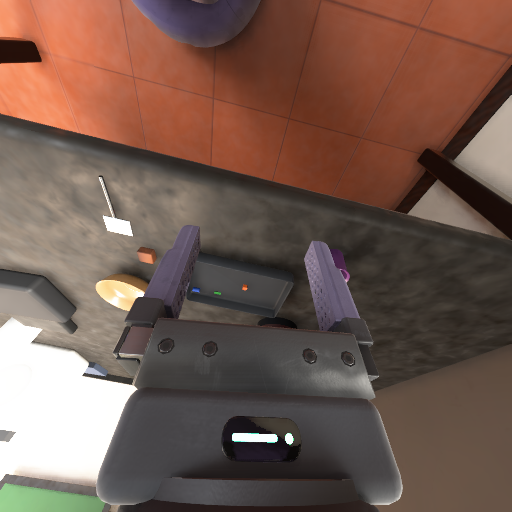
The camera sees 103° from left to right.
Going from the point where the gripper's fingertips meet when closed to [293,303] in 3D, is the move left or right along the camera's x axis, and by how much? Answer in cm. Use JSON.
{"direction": "right", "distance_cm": 9.3}

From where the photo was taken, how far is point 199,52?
0.737 meters

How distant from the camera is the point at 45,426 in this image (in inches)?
65.82

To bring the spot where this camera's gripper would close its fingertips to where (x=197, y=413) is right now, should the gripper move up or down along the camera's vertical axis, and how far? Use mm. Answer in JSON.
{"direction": "down", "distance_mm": 47}

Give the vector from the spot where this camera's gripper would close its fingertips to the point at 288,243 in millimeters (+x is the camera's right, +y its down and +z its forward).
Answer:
(59, -15, 238)

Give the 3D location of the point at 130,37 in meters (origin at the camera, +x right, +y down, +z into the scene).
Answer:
(-0.451, -0.785, 0.730)

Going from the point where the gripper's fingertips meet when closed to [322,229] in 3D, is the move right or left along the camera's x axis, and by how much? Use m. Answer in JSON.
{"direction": "right", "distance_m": 0.111}

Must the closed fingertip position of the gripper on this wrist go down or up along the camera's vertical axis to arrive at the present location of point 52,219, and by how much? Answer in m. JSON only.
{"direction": "up", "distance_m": 0.063}

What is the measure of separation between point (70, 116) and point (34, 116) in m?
0.187

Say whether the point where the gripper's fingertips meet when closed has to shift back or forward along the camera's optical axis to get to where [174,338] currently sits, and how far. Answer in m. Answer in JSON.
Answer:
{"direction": "back", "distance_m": 0.068}

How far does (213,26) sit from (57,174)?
23.23 inches

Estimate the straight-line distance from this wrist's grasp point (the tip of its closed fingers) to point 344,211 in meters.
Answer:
0.241

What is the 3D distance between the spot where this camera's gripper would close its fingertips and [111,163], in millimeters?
302

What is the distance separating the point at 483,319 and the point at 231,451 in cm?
67.0

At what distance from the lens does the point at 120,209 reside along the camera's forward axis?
358 millimetres

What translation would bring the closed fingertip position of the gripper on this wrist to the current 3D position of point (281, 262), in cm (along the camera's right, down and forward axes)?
(5.1, 2.1, 27.5)

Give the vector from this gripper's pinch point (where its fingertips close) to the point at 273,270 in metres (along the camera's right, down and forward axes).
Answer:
(0.035, 0.037, 0.273)

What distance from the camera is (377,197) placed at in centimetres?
103.8

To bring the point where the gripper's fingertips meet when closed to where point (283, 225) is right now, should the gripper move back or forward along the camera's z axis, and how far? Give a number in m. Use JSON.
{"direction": "forward", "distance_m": 0.212}

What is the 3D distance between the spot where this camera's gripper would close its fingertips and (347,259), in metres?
0.302
